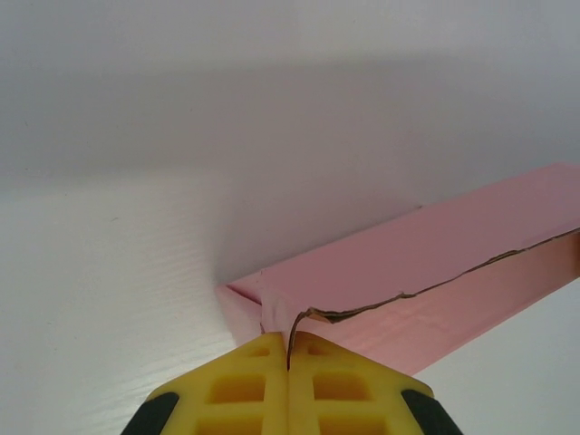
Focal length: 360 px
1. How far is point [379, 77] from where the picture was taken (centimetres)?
The camera is 23.3 cm from point [379, 77].
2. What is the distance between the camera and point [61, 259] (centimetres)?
It's about 18.7 cm away.
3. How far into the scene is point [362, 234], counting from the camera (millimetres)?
I'd estimate 230 mm.
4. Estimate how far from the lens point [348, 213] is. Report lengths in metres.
0.231 m.
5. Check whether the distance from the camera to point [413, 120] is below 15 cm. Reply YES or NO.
NO
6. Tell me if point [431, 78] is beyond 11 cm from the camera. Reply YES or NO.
YES
